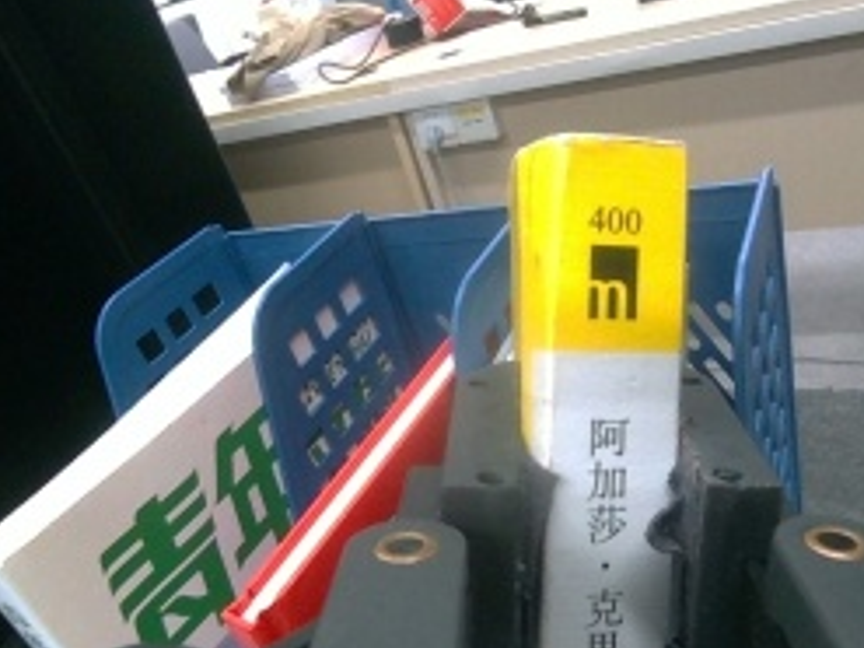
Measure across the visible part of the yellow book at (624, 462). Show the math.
True size ≈ 1.6 cm
Edge pixels: (536, 462), (673, 462)
Size in pixels = 673 - 536 = 137 px
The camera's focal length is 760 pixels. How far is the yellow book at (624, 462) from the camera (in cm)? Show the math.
Depth = focal length × true size / size in pixels = 760 × 1.6 / 137 = 8.9 cm
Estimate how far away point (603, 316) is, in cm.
8.4
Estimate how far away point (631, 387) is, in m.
0.085
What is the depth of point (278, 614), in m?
0.179
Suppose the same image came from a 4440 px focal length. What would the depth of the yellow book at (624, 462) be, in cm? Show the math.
Depth = focal length × true size / size in pixels = 4440 × 1.6 / 137 = 51.9 cm
